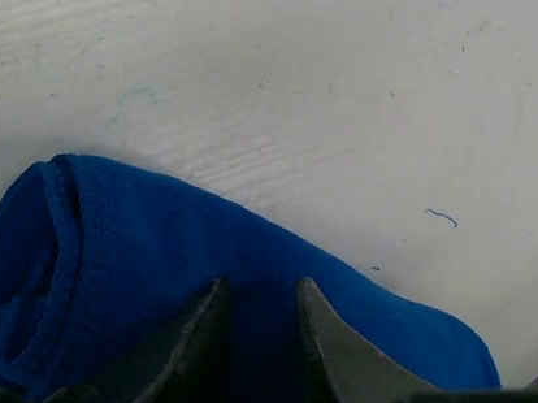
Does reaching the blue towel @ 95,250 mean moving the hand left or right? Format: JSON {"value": "left"}
